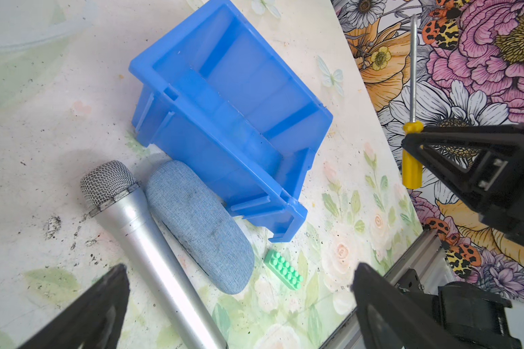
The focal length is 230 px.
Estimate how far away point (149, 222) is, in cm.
21.9
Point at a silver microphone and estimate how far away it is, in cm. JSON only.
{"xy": [113, 193], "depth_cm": 20.0}
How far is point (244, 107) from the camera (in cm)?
36.0
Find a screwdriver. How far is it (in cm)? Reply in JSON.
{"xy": [413, 168], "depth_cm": 24.7}
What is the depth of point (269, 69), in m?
0.299
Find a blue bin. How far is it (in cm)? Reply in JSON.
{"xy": [231, 113], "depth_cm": 36.2}
